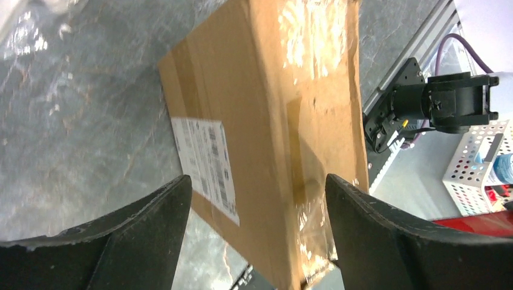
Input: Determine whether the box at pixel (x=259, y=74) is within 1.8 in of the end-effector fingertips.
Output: No.
